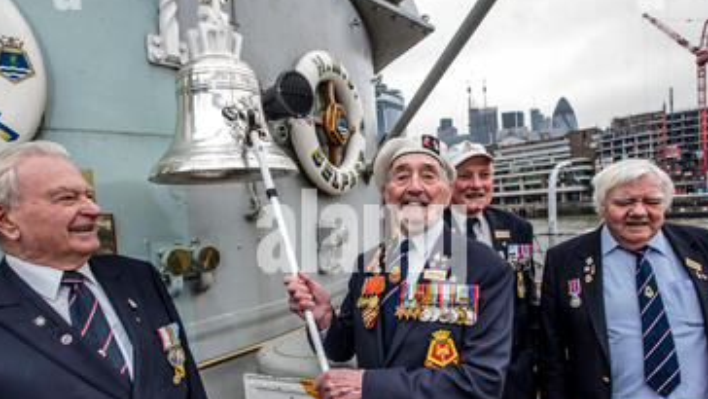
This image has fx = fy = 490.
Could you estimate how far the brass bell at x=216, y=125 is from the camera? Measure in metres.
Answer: Maybe 1.417 metres.
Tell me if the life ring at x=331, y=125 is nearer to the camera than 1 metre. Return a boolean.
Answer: false
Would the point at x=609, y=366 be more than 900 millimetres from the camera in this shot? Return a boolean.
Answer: true
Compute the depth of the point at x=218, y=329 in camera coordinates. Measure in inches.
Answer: That's 80.0 inches.
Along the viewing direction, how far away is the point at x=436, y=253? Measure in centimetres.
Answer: I'd say 144.9 centimetres.
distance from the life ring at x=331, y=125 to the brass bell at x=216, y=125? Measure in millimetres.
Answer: I get 1236 millimetres.
